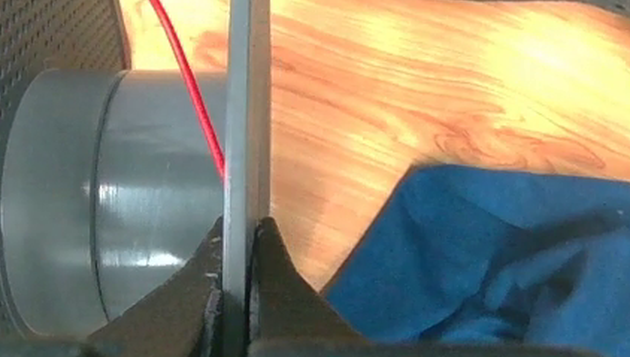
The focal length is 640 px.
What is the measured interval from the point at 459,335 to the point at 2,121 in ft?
0.686

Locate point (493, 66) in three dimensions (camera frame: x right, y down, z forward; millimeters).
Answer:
(90, -57, 328)

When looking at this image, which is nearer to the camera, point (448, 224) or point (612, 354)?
point (612, 354)

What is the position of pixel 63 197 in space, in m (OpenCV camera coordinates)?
(-0.062, 0.005, 0.154)

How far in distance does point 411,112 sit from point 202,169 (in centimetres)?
18.4

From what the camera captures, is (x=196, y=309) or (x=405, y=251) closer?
(x=196, y=309)

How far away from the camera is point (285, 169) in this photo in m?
0.319

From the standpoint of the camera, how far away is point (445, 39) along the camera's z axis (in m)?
0.329

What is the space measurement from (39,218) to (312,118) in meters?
0.187

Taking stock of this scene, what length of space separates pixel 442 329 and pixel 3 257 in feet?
0.652

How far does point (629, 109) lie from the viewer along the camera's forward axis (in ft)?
1.069

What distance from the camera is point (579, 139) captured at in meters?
0.323

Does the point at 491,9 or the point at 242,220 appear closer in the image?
the point at 242,220

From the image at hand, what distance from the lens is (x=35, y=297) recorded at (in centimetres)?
15.5

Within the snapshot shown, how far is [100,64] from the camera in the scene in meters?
0.211

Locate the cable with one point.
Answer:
(158, 6)

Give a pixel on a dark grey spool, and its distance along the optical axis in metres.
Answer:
(79, 188), 0.156 metres

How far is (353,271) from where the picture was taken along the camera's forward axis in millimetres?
302

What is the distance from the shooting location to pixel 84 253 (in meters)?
0.156
